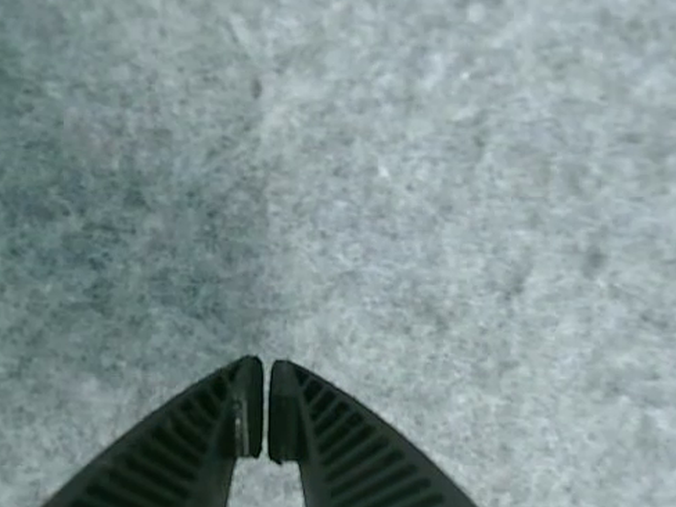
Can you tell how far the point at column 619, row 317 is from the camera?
approximately 13.8 cm

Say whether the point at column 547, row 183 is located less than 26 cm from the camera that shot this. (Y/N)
Y

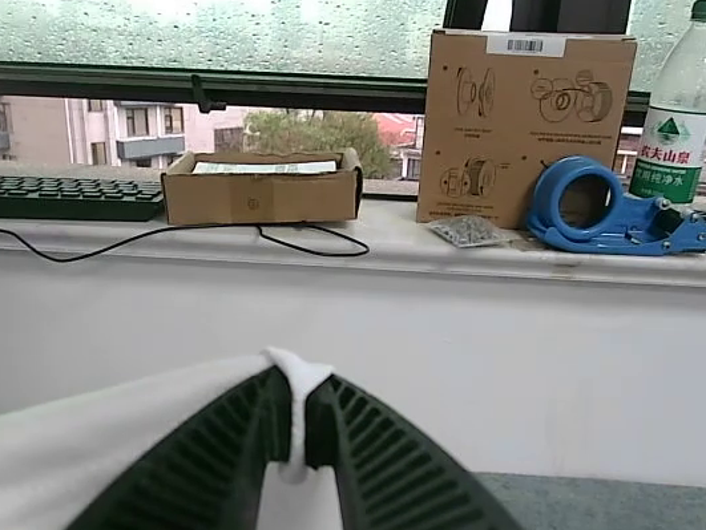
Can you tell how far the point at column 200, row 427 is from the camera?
approximately 10.5 cm

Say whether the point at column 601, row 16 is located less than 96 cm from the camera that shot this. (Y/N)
Y

